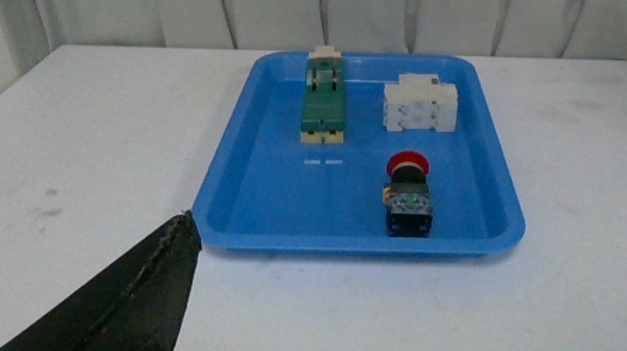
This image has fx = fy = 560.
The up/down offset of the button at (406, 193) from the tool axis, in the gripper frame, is 228 mm down.
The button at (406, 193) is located 368 mm from the end effector's fingertips.
